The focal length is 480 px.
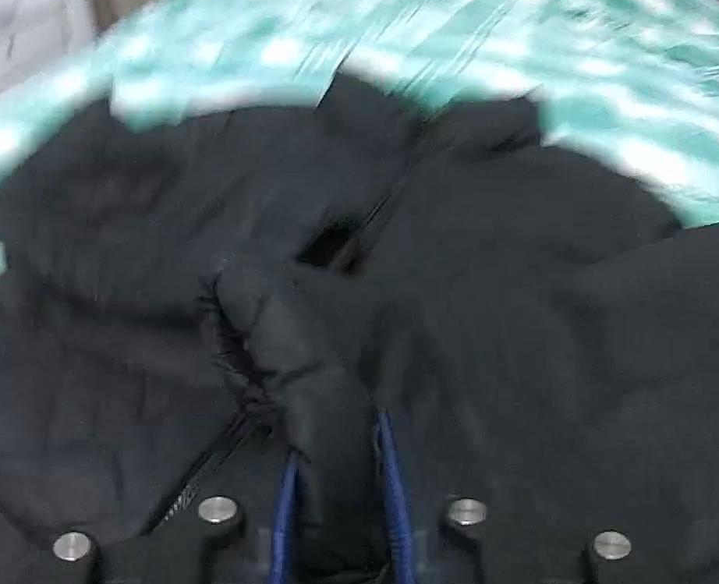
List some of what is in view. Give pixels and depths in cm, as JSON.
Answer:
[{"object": "jacket", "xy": [505, 299], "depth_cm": 26.5}]

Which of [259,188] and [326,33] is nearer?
[259,188]

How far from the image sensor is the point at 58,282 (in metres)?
0.304

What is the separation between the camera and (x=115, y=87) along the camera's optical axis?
2.199 ft

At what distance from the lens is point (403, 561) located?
0.072 m

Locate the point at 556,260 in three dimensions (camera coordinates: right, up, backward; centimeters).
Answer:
(12.6, 2.0, -28.8)

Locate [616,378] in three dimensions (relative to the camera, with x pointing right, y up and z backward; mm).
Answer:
(135, -45, -223)

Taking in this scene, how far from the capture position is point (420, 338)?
0.245 m

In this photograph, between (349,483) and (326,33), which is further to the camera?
(326,33)

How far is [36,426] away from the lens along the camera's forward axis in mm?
213

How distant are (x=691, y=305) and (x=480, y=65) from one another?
0.541 m

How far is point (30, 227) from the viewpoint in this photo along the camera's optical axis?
0.340 meters

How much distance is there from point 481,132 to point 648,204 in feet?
0.504

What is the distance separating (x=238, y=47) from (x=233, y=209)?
58.0 centimetres

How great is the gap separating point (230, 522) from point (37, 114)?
2.772 ft

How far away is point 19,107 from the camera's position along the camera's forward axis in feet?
2.246

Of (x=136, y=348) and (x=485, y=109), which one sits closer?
(x=136, y=348)

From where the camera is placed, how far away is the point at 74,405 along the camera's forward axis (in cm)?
22.5
